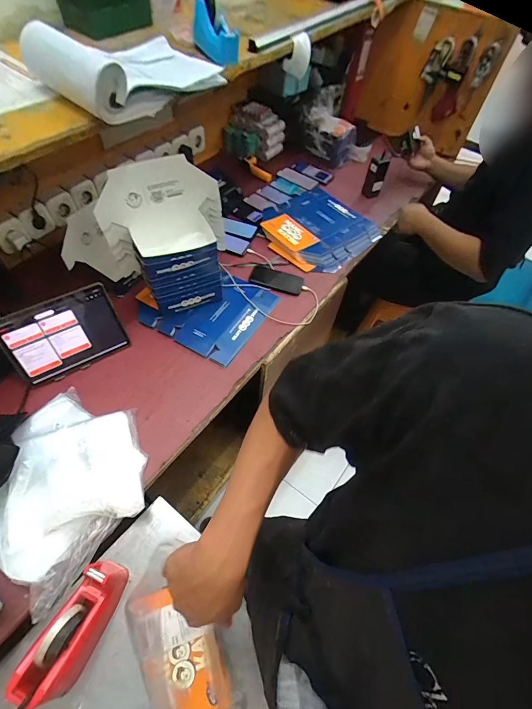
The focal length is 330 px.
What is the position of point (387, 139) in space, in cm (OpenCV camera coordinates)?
(51.8, -90.5, 155.9)

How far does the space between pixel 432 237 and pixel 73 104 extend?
40.65 inches

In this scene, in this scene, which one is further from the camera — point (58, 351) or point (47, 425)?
point (58, 351)

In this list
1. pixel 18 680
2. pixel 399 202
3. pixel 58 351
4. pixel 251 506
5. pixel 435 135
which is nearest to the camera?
pixel 251 506

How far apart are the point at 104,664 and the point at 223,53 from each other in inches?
53.02

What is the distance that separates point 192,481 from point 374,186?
1327mm

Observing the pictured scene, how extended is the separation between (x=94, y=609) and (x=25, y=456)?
0.338 meters

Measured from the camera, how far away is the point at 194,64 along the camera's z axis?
900mm

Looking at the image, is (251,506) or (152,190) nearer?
(251,506)

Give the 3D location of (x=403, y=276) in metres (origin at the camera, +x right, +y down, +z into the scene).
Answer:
(0.544, -0.294, 1.380)

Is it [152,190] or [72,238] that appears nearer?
[152,190]

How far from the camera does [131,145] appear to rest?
4.043 feet

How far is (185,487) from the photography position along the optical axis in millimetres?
1212

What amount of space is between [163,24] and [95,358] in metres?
0.920

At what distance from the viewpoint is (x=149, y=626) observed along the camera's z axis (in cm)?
46.1

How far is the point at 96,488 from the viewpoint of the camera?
634mm

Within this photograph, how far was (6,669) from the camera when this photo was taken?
1.641 feet

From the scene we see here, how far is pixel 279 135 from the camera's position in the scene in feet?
5.094

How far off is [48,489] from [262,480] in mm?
527

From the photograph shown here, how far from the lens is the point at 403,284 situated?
1.414 meters

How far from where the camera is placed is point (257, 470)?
360 mm

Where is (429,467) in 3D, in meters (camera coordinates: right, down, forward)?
(0.091, 0.064, 0.180)

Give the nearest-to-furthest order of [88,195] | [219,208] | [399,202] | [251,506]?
[251,506], [219,208], [88,195], [399,202]
